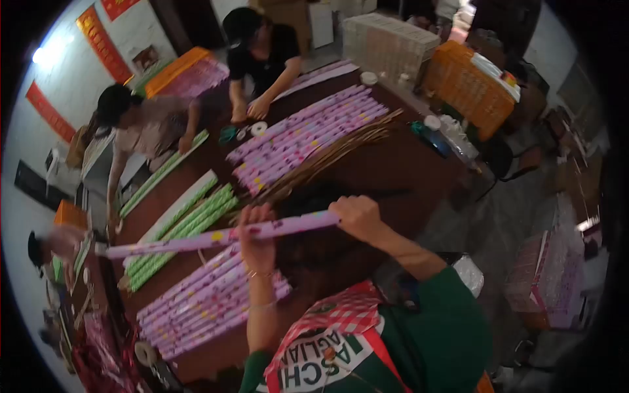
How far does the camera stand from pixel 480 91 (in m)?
0.82

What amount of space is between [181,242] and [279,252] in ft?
1.07

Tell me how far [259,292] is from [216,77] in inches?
61.80

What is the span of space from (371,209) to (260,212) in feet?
0.73

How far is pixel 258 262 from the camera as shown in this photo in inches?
14.66

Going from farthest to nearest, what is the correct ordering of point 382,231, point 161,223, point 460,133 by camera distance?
point 460,133 → point 161,223 → point 382,231

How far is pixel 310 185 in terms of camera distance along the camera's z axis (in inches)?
28.27

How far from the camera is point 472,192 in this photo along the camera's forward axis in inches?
49.41

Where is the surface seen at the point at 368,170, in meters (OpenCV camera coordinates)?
(0.227, -0.111, 0.729)

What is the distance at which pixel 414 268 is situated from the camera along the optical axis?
0.36 m

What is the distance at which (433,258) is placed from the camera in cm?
36.1

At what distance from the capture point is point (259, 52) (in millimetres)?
823

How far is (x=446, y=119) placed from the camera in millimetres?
845

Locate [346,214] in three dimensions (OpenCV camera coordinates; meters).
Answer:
(0.073, 0.027, 0.378)

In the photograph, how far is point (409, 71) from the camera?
1.03m

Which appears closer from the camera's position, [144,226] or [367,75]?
[144,226]

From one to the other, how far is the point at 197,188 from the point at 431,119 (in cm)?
110.8

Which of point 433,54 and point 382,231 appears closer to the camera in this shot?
point 382,231

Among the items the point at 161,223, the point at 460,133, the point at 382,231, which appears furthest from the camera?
the point at 460,133

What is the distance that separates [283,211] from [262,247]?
32.5cm

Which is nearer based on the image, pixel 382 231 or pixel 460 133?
pixel 382 231

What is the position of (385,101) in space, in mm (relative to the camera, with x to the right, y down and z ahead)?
(383, -487, 854)

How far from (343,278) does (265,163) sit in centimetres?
50.4
